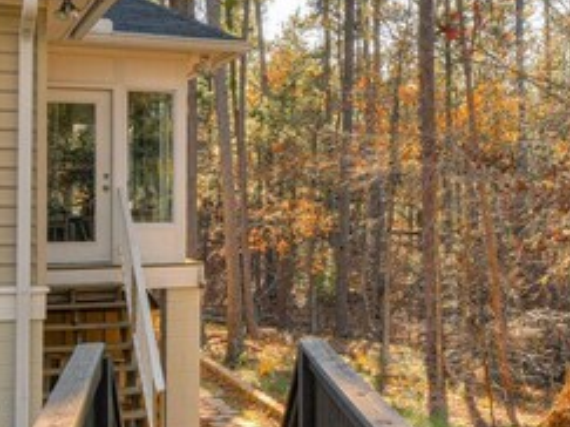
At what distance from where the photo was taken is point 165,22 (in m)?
10.0

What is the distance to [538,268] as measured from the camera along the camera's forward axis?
18.0m

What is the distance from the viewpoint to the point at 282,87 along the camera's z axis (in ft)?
77.7

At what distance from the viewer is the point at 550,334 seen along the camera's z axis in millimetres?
16599

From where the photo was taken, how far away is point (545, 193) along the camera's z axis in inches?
439

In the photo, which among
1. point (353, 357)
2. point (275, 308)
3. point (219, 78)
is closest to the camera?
point (219, 78)

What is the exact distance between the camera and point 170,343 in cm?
965

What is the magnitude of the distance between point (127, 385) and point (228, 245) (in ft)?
23.8

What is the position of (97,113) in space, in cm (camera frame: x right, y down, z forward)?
(-190, -103, 965)

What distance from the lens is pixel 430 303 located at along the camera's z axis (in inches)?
467

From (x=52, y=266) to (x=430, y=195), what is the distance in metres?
4.87

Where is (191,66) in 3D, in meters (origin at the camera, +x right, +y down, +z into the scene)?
(-0.99, -1.58, 9.96)

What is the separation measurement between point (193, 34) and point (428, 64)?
11.5ft

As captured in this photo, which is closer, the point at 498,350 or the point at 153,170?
the point at 153,170

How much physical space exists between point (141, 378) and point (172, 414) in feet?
5.54

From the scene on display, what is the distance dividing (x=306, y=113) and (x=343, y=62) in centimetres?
311

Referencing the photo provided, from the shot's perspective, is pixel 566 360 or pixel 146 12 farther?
pixel 566 360

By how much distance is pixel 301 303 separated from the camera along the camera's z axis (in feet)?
87.4

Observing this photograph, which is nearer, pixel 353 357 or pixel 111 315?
pixel 111 315

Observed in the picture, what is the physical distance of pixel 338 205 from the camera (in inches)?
847

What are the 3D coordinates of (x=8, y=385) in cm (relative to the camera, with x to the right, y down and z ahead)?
(-199, 124, 704)

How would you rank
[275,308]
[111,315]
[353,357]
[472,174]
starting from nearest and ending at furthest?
[111,315] < [472,174] < [353,357] < [275,308]

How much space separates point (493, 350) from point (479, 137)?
3749 mm
